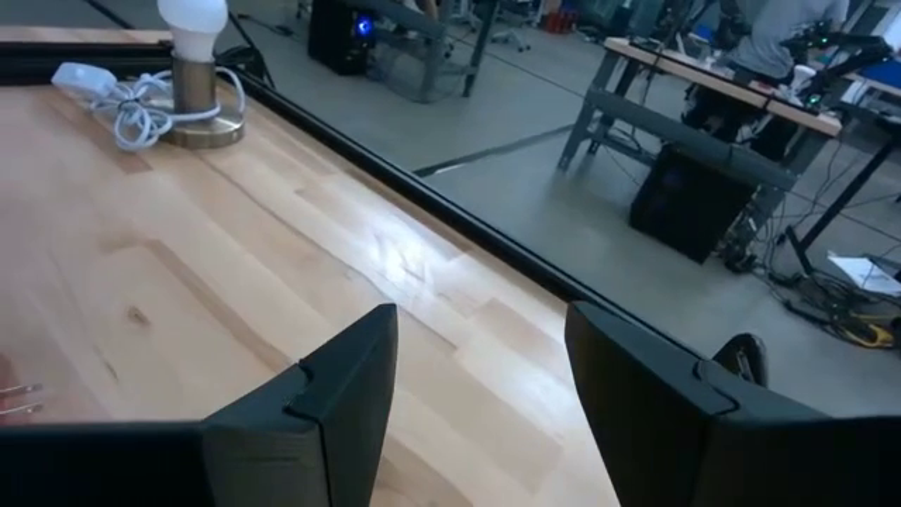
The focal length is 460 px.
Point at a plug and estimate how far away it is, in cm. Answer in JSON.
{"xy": [82, 79], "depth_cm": 44.4}
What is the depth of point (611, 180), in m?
3.108
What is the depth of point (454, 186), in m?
2.439
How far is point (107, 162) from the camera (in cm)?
40.6
